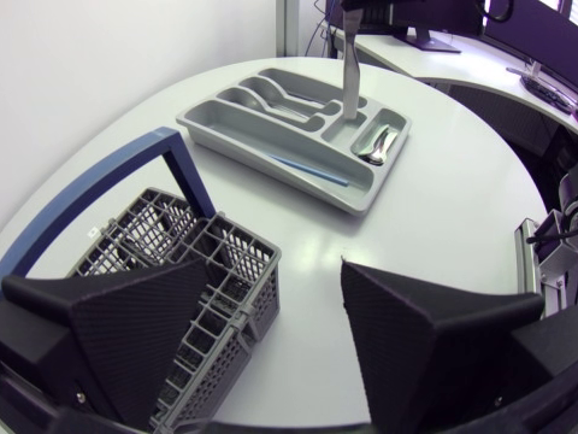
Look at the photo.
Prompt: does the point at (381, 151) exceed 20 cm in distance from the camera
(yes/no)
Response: yes

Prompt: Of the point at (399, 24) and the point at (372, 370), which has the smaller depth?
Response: the point at (372, 370)

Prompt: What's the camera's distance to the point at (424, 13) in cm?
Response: 82.8 cm

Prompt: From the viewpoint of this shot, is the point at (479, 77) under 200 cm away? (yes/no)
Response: yes

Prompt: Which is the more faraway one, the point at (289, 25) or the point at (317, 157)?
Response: the point at (289, 25)

